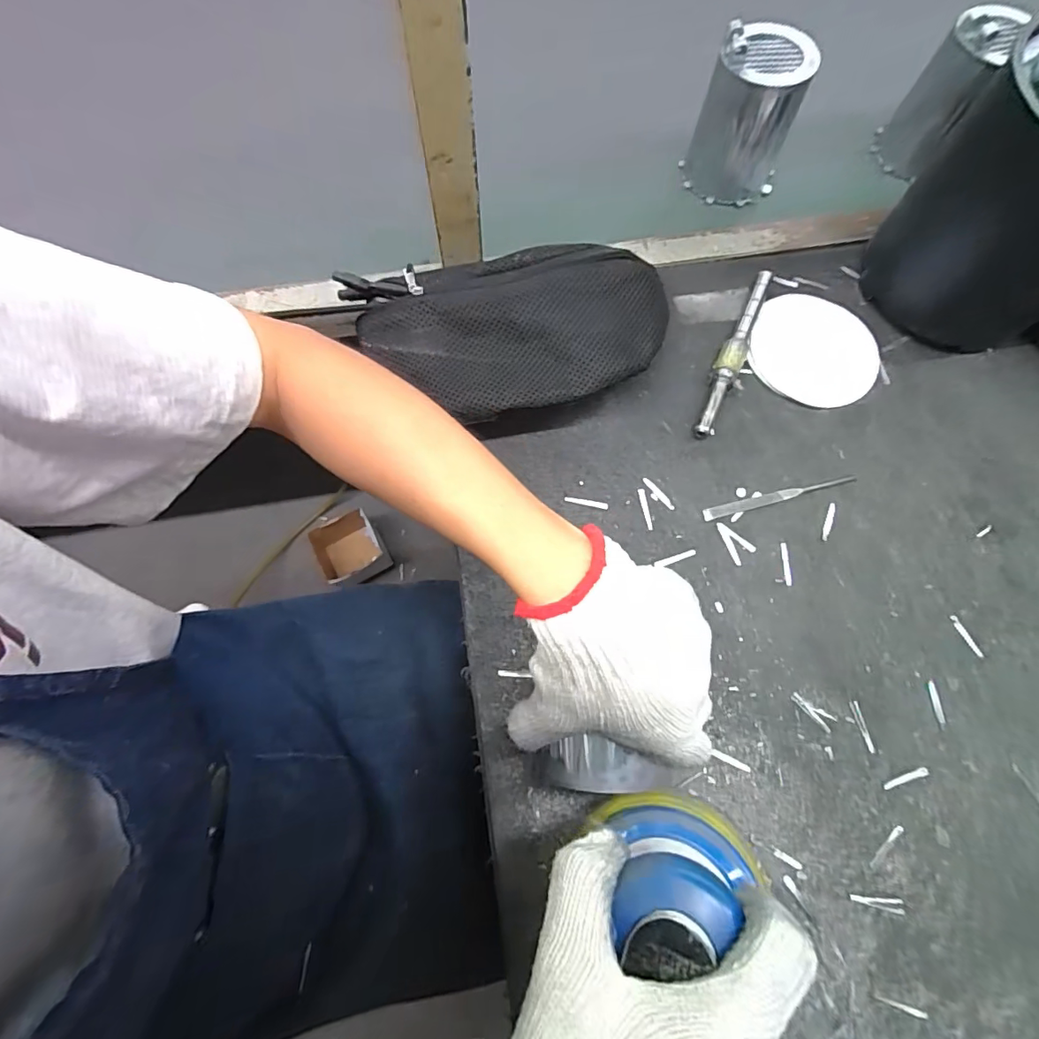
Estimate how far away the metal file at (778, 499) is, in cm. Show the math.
Opposite edges: (703, 517), (851, 476)
Physical size ≈ 13.2 cm
Apparent size = √((851 - 703)² + (517 - 476)²) = 154 px
Focal length ≈ 490 px
Depth = focal length × physical size / apparent size = 490 × 13.2 / 154 = 42.0 cm
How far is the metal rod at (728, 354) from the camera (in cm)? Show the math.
Opposite edges: (771, 271), (695, 436)
Physical size ≈ 16.9 cm
Apparent size = √((771 - 695)² + (436 - 271)²) = 182 px
Depth = focal length × physical size / apparent size = 490 × 16.9 / 182 = 45.5 cm
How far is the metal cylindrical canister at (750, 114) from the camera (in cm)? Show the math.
Opposite edges: (782, 23), (717, 205)
Physical size ≈ 19.0 cm
Apparent size = √((782 - 717)² + (205 - 23)²) = 193 px
Depth = focal length × physical size / apparent size = 490 × 19.0 / 193 = 48.2 cm
